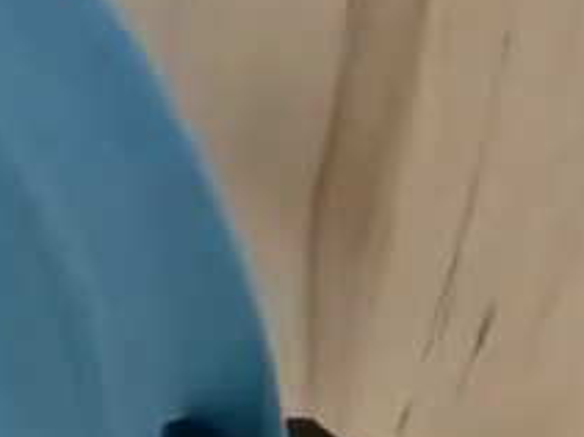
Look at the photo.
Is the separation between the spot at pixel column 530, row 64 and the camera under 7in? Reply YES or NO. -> YES
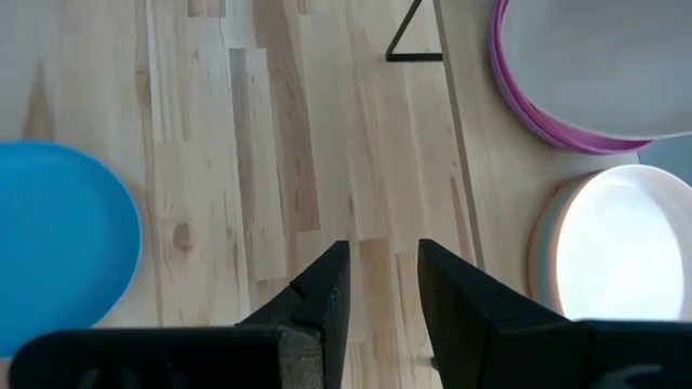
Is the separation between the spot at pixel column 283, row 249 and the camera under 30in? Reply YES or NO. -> YES
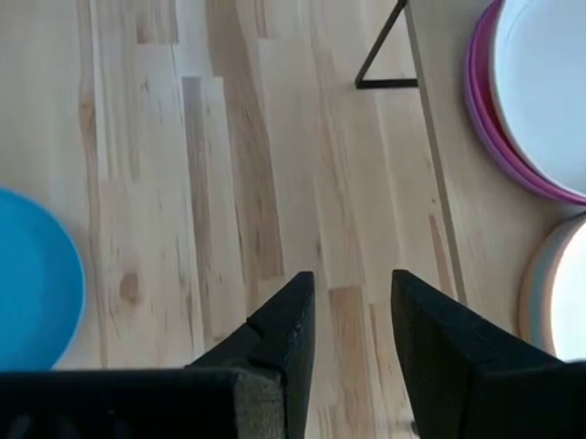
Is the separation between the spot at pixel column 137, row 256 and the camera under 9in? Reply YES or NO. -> NO
